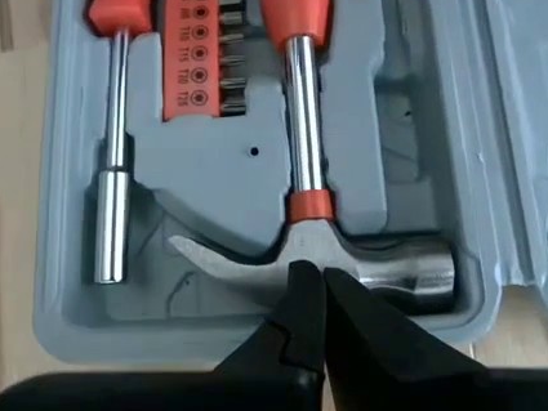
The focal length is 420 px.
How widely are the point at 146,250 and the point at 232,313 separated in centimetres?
2.9

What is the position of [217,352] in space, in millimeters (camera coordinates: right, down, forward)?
(-13, 35, 98)

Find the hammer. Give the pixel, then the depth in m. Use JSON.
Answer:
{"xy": [306, 177], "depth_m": 0.110}

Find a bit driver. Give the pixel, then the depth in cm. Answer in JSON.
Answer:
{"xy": [112, 152], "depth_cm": 11.5}

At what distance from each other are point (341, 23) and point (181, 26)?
4.6 cm

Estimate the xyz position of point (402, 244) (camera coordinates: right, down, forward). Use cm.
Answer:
(3.3, 1.0, 10.6)

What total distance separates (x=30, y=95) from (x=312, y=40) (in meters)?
0.083

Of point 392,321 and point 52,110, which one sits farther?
point 52,110

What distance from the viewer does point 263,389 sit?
3.4 centimetres

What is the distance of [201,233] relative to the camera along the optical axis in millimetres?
111

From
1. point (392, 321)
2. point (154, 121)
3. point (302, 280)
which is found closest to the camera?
point (392, 321)

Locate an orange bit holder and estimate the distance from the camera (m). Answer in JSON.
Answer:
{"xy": [203, 53], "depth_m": 0.121}

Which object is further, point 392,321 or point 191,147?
point 191,147

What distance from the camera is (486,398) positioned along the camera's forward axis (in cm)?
3.4

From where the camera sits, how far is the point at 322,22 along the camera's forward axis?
0.117m

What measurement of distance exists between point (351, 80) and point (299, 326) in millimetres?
73

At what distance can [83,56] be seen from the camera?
11.9 cm

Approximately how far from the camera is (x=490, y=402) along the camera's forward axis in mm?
34

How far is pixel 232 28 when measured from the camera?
122 mm

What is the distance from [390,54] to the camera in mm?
122
